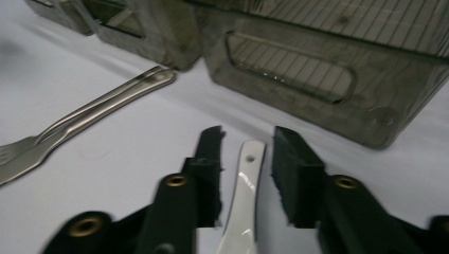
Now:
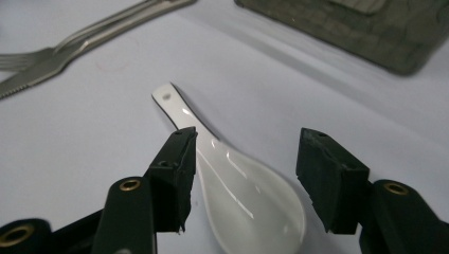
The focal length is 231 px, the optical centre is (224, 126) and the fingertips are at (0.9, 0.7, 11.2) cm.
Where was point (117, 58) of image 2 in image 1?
[99, 144]
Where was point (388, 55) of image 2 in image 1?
[359, 132]
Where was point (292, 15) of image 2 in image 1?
[265, 92]
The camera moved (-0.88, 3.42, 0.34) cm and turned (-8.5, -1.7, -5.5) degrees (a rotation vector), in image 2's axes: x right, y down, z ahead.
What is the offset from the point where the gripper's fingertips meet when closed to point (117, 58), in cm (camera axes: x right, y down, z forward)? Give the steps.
In image 1: (99, 144)
Lens distortion: small
With the camera's turn undone = (99, 144) rotated by (8.5, 1.7, 5.5) degrees = (108, 98)
Disparity in y = 98 - 58 = 40 px
Pixels from centre = 98 - 126 = -28 px
Depth = (focal length · move down - pixels from centre · move ahead) / disparity = (231 · 3.42 - (-28) · 0.34) / 40 = (790.02 - (-9.52)) / 40 = 799.54 / 40 = 20.0 cm
Right of the camera = (x - centre x) · depth / focal length = (117 - 224) · 20.0 / 231 = -9.3 cm
Down from the camera = (y - centre y) · depth / focal length = (58 - 126) · 20.0 / 231 = -5.9 cm
From the fingertips = (right, down, depth) - fingertips = (-9.3, -5.9, 20.0) - (0.9, 0.7, 11.2) = (-10.2, -6.6, 8.8) cm
Between the fingers? no
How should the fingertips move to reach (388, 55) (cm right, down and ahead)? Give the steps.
In image 1: (359, 132)
Lens distortion: small
With the camera's turn undone = (359, 132) rotated by (8.5, 1.7, 5.5) degrees = (369, 111)
Disparity in y = 111 - 55 = 56 px
Pixels from centre = 111 - 126 = -15 px
Depth = (focal length · move down - pixels from centre · move ahead) / disparity = (231 · 3.42 - (-15) · 0.34) / 56 = (790.02 - (-5.1)) / 56 = 795.12 / 56 = 14.2 cm
Right of the camera = (x - centre x) · depth / focal length = (388 - 224) · 14.2 / 231 = 10.1 cm
Down from the camera = (y - centre y) · depth / focal length = (55 - 126) · 14.2 / 231 = -4.4 cm
From the fingertips = (right, down, depth) - fingertips = (10.1, -4.4, 14.2) - (0.9, 0.7, 11.2) = (9.2, -5.1, 3.0) cm
Between the fingers? no
